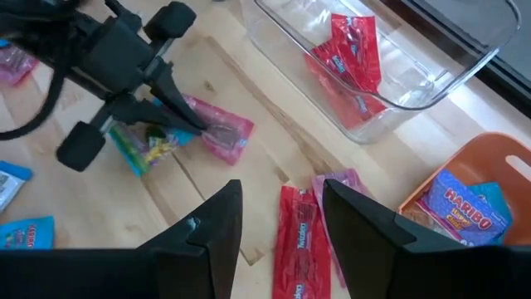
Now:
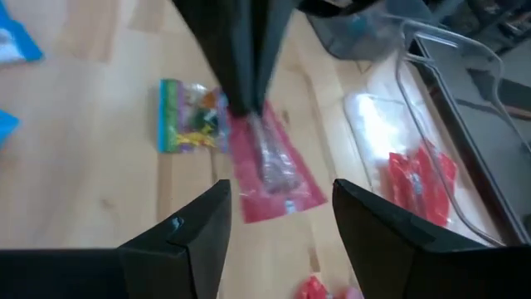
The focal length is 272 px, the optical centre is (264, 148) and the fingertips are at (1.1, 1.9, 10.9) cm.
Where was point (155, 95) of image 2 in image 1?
[112, 142]
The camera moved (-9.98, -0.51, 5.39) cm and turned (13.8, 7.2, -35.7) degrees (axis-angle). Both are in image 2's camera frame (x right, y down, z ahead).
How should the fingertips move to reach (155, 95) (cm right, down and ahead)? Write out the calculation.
Same point in image 1: (112, 142)
Lens distortion: small
With the camera's turn undone = (112, 142) rotated by (-13.8, -7.2, 35.7) degrees = (84, 101)
Disparity in x = 84 - 155 = -71 px
Pixels from centre = 84 - 264 = -180 px
Depth = (focal length × move right - pixels from centre × move ahead) / disparity = (272 × (-9.98) - (-180) × 5.39) / (-71) = (-2714.56 - (-970.2)) / (-71) = -1744.36 / (-71) = 24.6 cm
Right of the camera ≈ -9.9 cm
Down from the camera ≈ -4.9 cm
From the fingertips = (right, down, depth) - fingertips = (-9.9, -4.9, 24.6) - (1.1, 1.9, 10.9) = (-11.0, -6.8, 13.7) cm
Would the fingertips close on that exact spot? no
